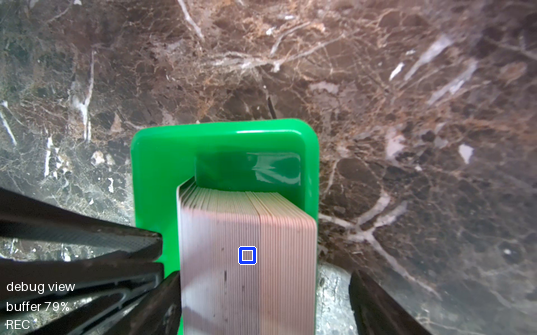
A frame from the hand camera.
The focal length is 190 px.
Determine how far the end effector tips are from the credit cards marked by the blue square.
around 3.0cm
